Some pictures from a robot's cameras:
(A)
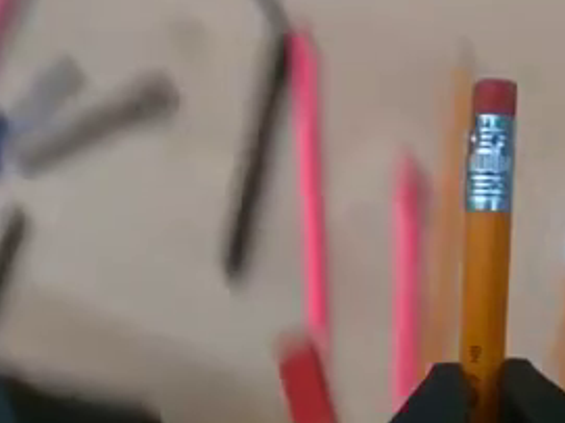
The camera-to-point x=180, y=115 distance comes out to 412 millimetres.
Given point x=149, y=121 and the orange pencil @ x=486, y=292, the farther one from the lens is point x=149, y=121.
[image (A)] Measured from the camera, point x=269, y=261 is 350 millimetres away.
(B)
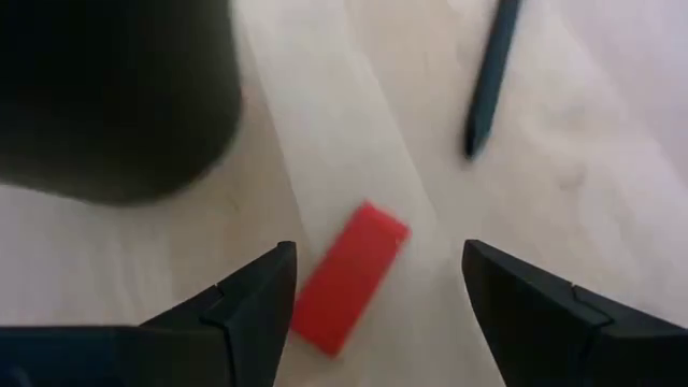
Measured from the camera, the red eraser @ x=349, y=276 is 112 millimetres away.
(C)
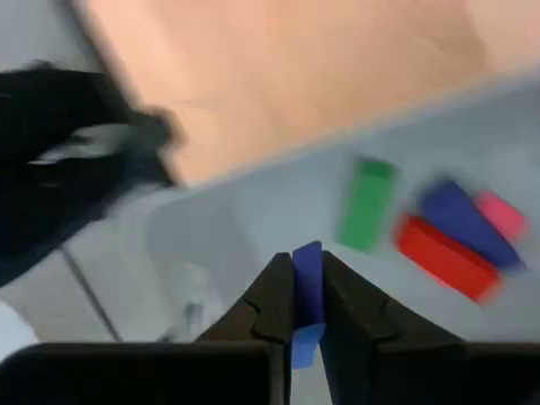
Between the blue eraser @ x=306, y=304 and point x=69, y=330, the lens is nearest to the blue eraser @ x=306, y=304.
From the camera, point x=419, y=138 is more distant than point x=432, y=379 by 133 millimetres.
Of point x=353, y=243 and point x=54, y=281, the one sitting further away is point x=54, y=281.
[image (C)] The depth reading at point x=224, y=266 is 261 millimetres.
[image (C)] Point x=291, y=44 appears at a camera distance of 186 millimetres.
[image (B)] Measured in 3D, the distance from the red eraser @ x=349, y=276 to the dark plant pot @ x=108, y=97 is 80 millimetres.
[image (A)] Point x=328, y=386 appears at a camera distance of 312 millimetres.
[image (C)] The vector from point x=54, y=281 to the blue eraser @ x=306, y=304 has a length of 1859 millimetres.
